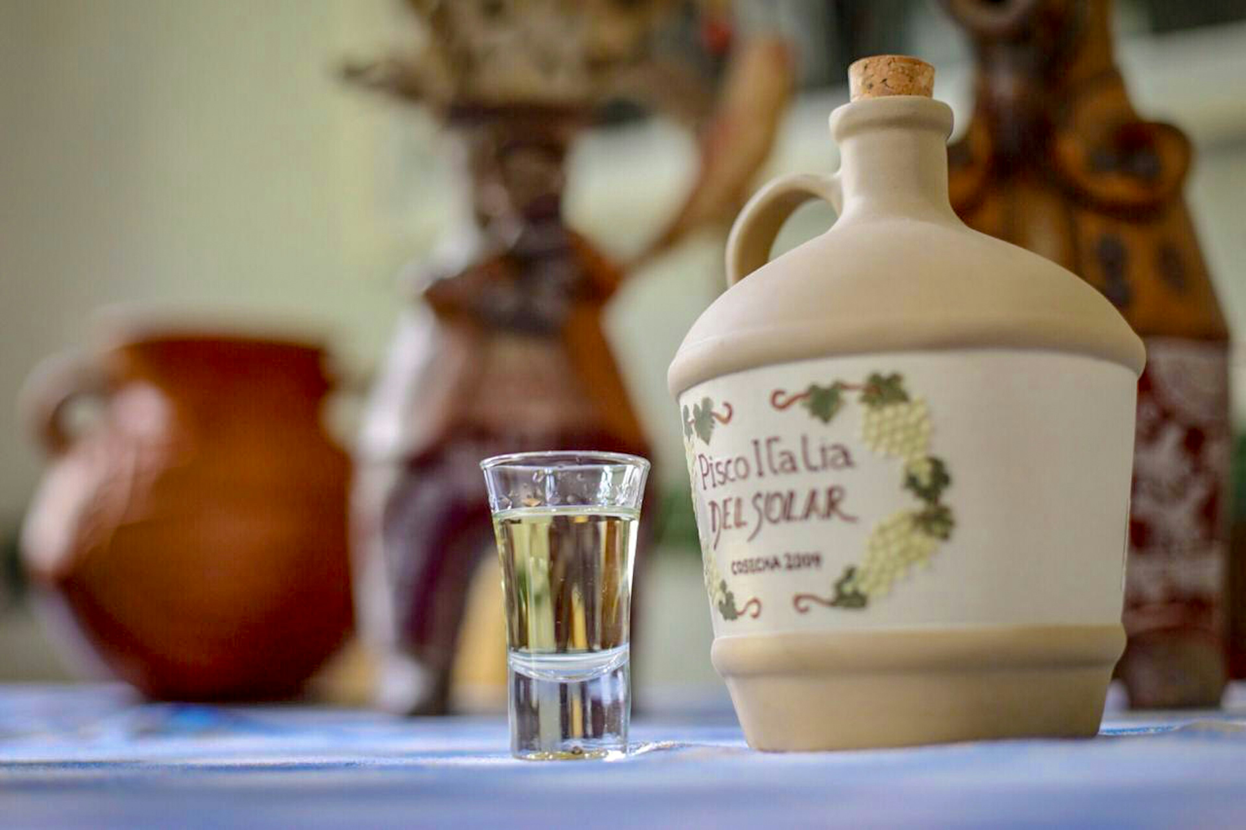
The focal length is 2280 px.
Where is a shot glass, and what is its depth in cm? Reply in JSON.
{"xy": [566, 597], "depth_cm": 63.5}
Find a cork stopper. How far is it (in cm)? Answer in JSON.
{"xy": [890, 78], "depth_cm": 65.8}
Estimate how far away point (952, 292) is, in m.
0.607
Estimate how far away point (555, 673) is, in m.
0.639
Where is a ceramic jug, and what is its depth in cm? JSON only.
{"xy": [909, 455], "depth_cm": 60.4}
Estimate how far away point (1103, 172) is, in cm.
87.8
